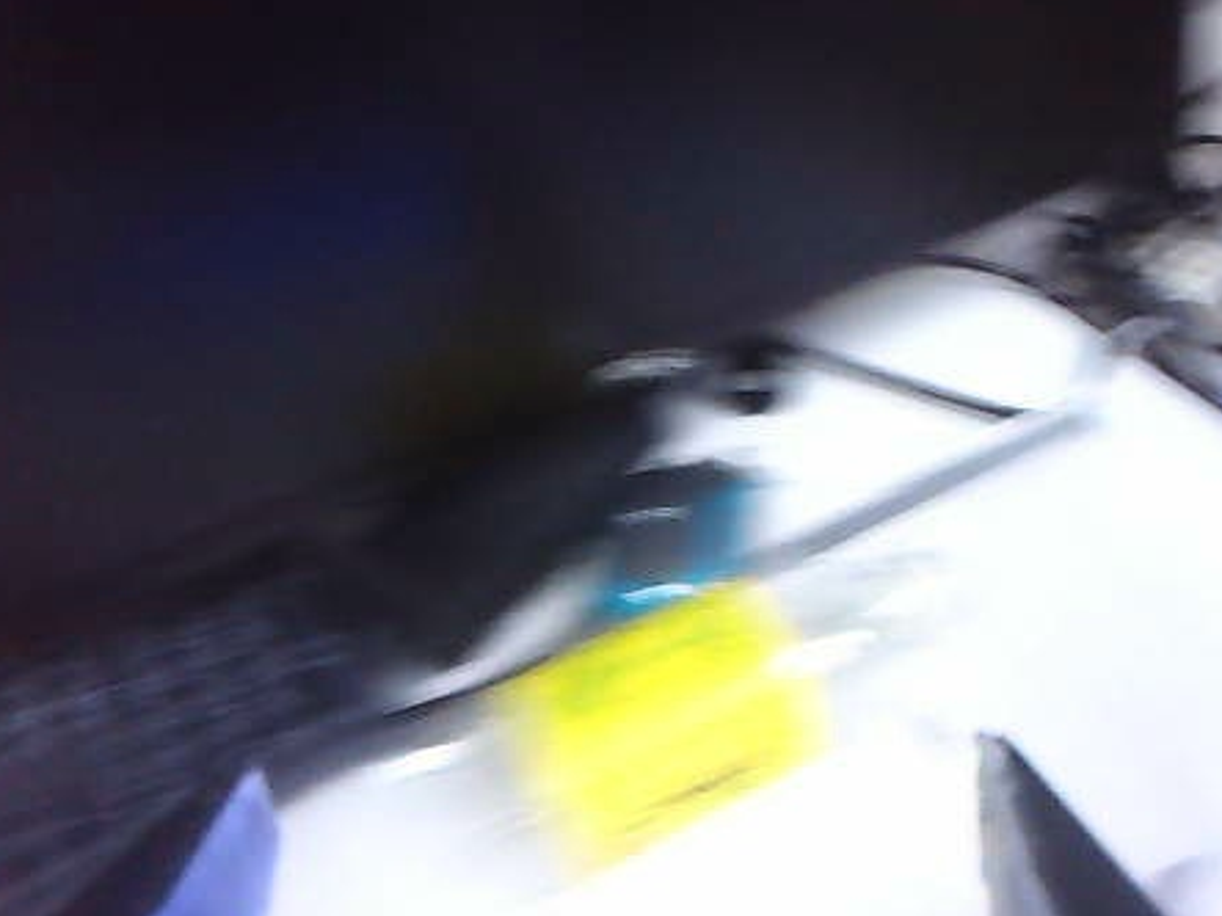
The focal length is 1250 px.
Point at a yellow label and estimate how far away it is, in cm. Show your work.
Location: (674, 710)
Endpoints: (532, 786), (781, 661)
Span in the image = √((781 - 532)² + (786 - 661)²) = 279 px
Physical span ≈ 8.3 cm
Distance = focal length · physical span / span in the image = 1250 · 8.3 / 279 = 37.2 cm
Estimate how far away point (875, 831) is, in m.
0.403
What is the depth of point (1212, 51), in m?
0.697
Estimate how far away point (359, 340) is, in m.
0.401
